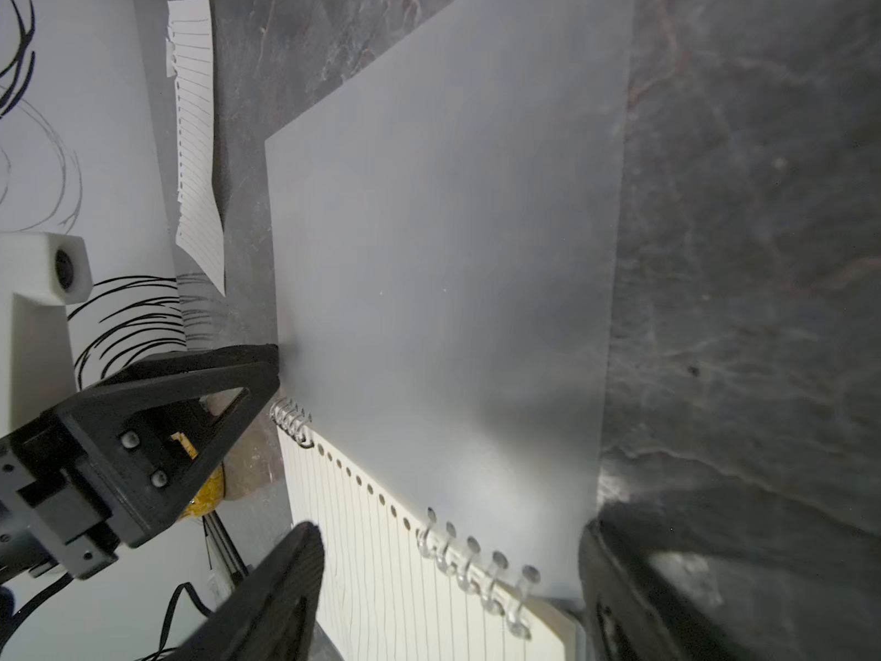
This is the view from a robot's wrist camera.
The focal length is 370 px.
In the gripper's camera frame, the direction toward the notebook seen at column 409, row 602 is down.
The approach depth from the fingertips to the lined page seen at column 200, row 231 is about 29.9 centimetres.
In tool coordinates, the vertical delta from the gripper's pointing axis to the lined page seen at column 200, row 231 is 0.4 centimetres up.
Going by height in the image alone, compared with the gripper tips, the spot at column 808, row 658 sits lower.
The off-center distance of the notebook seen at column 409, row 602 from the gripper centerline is 1.9 centimetres left.
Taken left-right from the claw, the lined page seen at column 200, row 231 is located 24.9 centimetres left.
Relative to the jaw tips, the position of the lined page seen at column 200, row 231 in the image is higher.
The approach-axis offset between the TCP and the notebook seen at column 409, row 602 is 3.3 centimetres.
